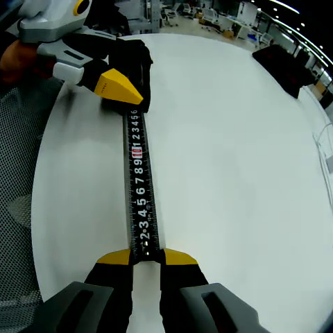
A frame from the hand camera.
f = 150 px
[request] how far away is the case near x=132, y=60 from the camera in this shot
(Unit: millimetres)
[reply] About 137 millimeters
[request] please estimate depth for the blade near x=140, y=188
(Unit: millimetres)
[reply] About 122 millimeters
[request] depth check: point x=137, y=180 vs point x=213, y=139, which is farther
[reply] Point x=213, y=139
